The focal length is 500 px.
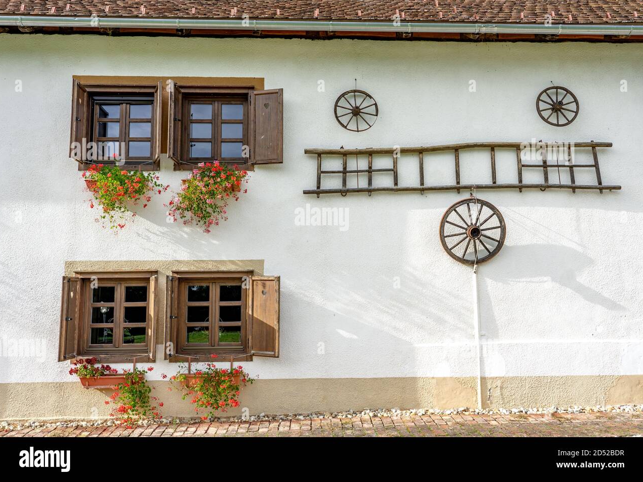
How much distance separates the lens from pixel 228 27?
6.58 meters

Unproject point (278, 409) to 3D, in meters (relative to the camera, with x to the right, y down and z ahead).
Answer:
(-0.57, 2.23, 6.65)

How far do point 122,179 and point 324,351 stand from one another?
3.49m

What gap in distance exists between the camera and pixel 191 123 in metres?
7.13

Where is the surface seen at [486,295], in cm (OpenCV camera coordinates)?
(225, 74, 683)

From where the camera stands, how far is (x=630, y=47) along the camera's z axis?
7193 mm

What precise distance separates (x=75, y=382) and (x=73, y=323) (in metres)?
0.79

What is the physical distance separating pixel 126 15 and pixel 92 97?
1.26 metres

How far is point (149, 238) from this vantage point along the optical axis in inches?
267

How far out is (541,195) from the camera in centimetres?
697

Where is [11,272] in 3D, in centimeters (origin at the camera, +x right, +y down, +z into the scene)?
(-413, 42, 669)

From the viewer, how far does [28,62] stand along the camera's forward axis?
273 inches

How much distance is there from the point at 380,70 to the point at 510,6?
2.13 meters

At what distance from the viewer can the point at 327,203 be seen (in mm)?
6937

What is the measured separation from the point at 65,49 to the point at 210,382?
16.4 feet

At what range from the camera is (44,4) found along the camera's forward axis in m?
6.72

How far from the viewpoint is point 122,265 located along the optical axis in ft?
22.1

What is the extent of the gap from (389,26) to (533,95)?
7.56 feet
